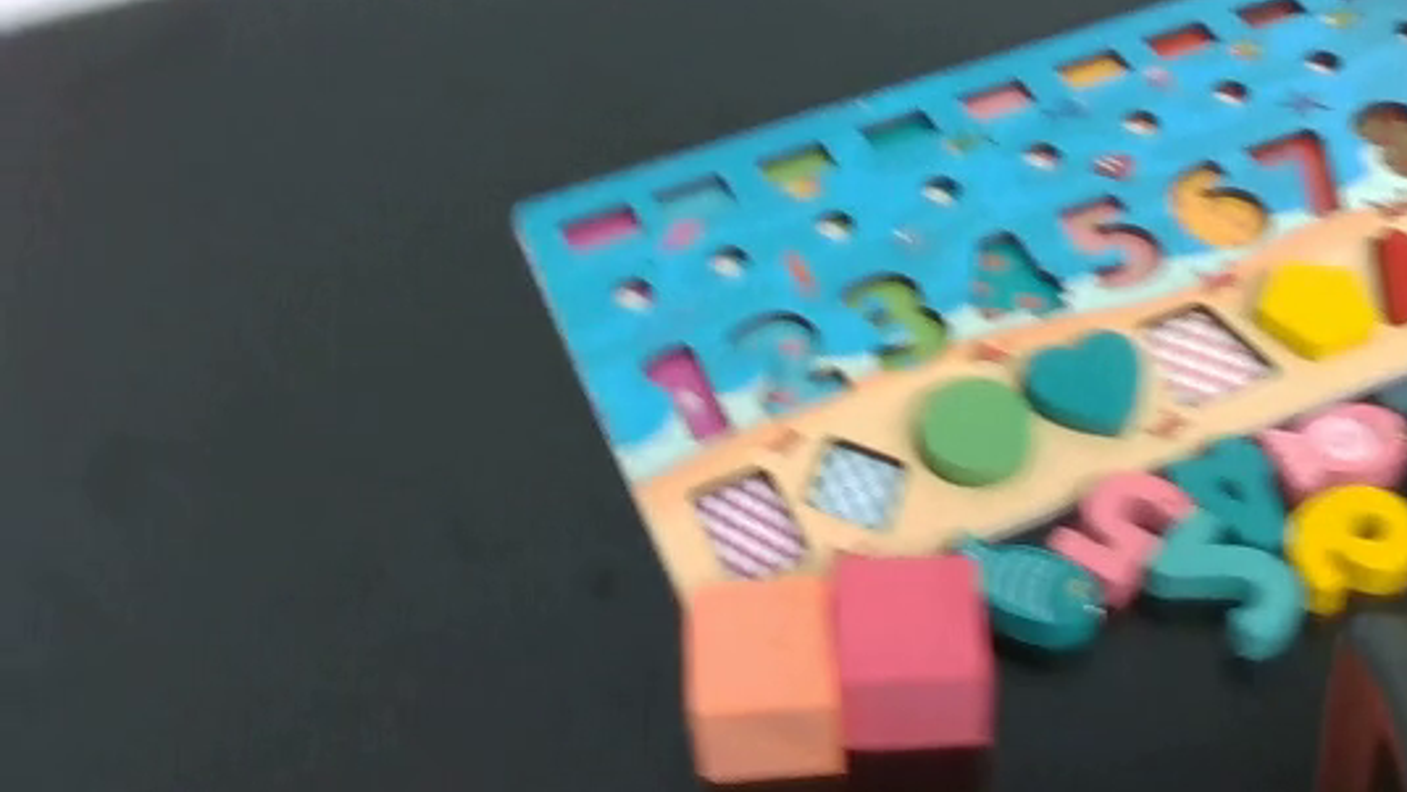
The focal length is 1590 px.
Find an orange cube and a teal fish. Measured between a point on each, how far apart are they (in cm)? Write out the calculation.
Orange cube: at (763, 690), depth ≈ 36.8 cm
Teal fish: at (1042, 598), depth ≈ 40.8 cm
Gap across the image ≈ 7.0 cm
Depth gap = 40.8 - 36.8 = 4.0 cm
Distance = √(gap across the image² + depth gap²) = √(7.0² + 4.0²) = 8.1 cm
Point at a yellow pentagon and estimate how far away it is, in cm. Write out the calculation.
Position in the image: (1318, 309)
Opposite edges: (1253, 311), (1376, 311)
Size in pixels = 1376 - 1253 = 123 px
Physical size ≈ 3.7 cm
Distance = focal length · physical size / size in pixels = 1590 · 3.7 / 123 = 47.8 cm
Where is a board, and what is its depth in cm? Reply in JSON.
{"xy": [763, 296], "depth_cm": 48.7}
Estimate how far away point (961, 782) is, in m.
0.382
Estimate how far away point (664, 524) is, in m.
0.430
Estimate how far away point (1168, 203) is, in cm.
51.5
